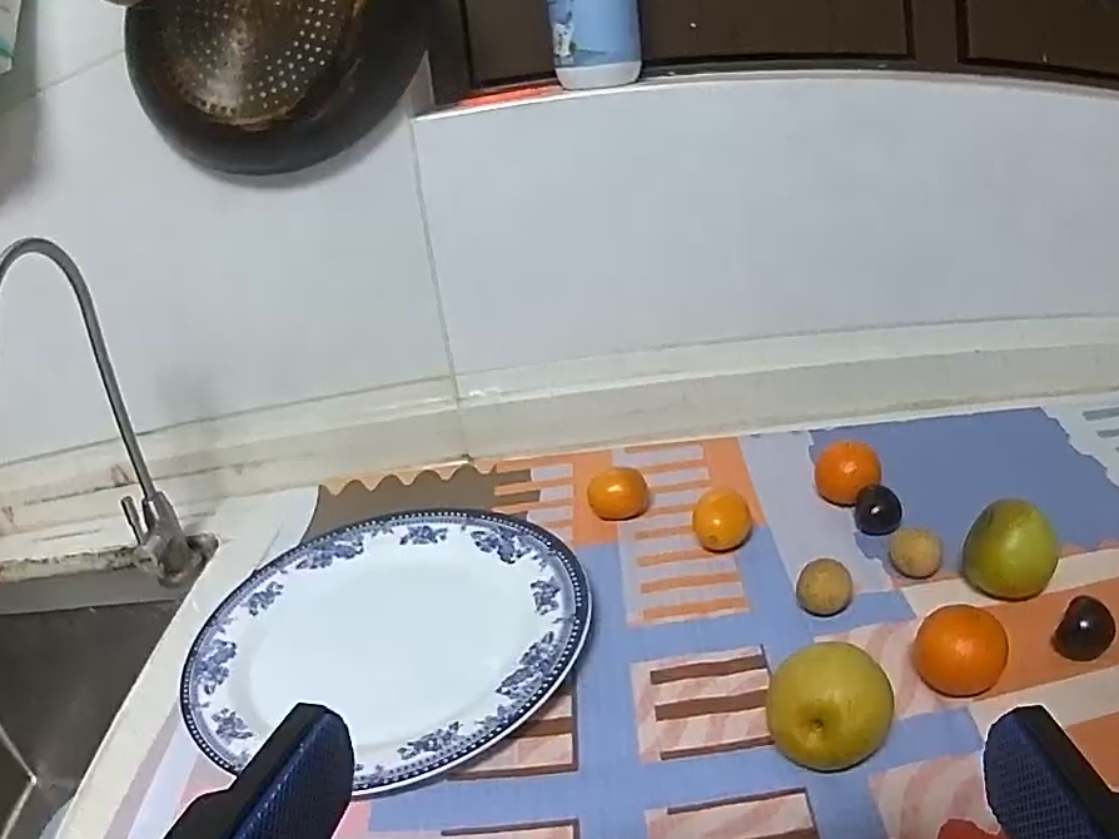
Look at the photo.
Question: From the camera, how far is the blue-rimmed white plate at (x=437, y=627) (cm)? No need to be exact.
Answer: 37

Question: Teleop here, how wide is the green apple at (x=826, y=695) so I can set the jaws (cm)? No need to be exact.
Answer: 5

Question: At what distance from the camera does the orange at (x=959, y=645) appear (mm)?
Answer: 293

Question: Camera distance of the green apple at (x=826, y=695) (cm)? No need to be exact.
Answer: 26

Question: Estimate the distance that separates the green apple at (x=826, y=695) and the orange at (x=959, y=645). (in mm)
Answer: 69

